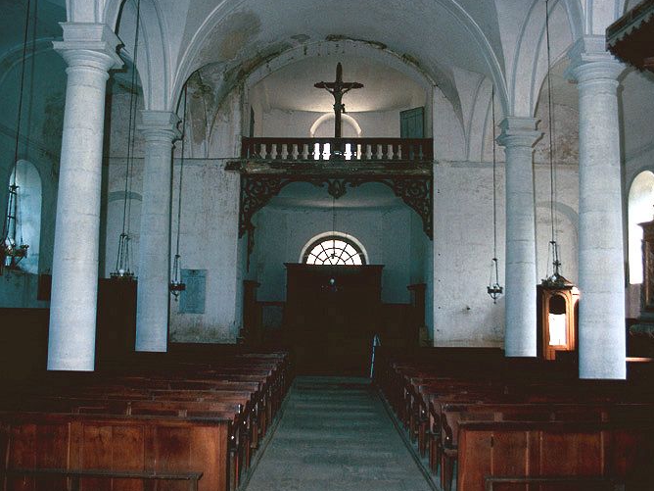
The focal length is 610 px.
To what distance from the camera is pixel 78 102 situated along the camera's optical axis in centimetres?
769

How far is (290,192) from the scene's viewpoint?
1954cm

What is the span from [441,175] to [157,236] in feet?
25.7

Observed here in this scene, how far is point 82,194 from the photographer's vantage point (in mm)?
7581

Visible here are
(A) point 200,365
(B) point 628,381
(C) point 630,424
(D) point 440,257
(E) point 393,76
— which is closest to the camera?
(C) point 630,424

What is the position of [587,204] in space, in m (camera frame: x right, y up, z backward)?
(3.21, 0.51, -7.40)

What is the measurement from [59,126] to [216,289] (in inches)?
226

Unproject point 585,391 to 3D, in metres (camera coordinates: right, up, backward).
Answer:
(2.70, -1.52, -6.28)

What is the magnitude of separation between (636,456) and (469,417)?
1301 mm

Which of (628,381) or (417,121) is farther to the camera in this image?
(417,121)

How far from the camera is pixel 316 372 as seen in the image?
17033 mm

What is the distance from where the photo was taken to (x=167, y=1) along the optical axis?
11.3m

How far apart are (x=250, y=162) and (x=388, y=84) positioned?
19.9ft

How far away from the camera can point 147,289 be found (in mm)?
11567

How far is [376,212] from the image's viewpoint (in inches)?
866

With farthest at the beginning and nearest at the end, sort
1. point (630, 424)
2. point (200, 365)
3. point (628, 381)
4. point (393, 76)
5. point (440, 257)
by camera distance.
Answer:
1. point (393, 76)
2. point (440, 257)
3. point (200, 365)
4. point (628, 381)
5. point (630, 424)

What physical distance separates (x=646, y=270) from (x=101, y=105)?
6583 mm

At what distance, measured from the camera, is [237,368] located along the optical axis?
8908 millimetres

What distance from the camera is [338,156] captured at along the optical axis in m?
16.3

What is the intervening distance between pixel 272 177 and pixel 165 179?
4.78 m

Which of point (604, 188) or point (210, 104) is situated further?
point (210, 104)

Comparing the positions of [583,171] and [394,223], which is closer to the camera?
[583,171]

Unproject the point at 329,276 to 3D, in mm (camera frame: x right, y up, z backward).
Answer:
(87, -1064, -20663)
